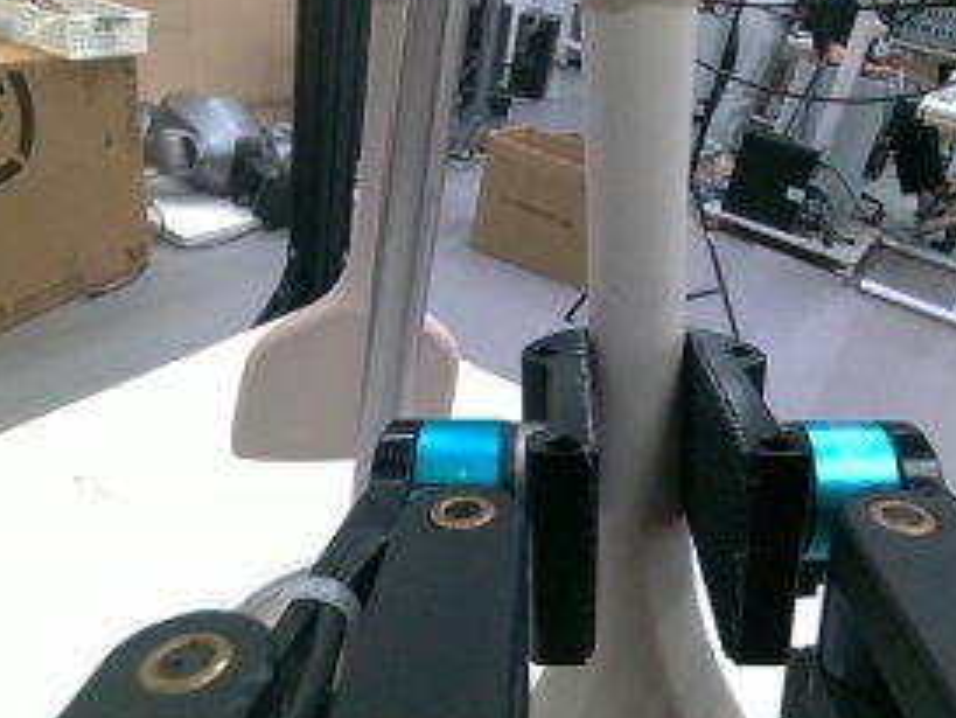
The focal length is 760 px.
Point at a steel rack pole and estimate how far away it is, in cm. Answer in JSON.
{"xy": [418, 190], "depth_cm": 22.6}
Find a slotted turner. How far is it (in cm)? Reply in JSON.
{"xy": [635, 208], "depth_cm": 9.0}
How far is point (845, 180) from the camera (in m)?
3.123
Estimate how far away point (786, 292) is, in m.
2.640
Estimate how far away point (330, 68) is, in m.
1.216
